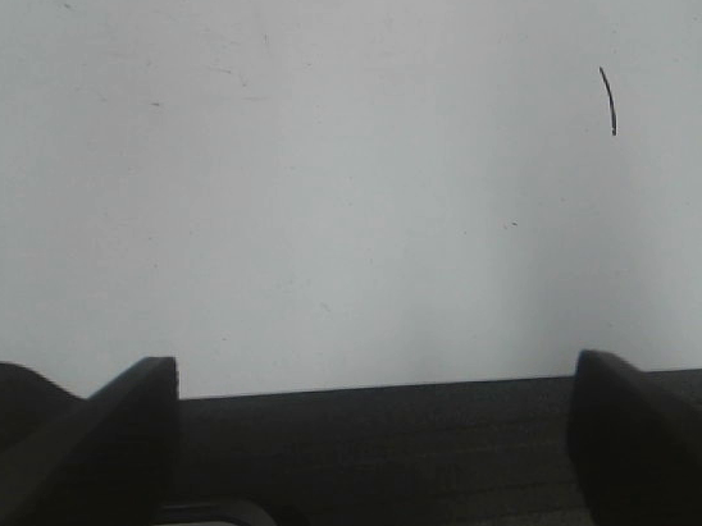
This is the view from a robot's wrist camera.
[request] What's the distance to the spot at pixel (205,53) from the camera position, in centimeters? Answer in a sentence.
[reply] The camera's distance to the spot at pixel (205,53) comes out to 37.2 cm.
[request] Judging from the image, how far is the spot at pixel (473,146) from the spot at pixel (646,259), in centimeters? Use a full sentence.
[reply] Taking depth into account, the spot at pixel (473,146) and the spot at pixel (646,259) are 11.5 cm apart.
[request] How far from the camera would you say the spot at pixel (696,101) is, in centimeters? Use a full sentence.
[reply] The distance from the camera to the spot at pixel (696,101) is 37.2 cm.
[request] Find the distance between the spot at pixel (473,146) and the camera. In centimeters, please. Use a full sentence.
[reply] By my estimate, the spot at pixel (473,146) is 36.4 cm from the camera.
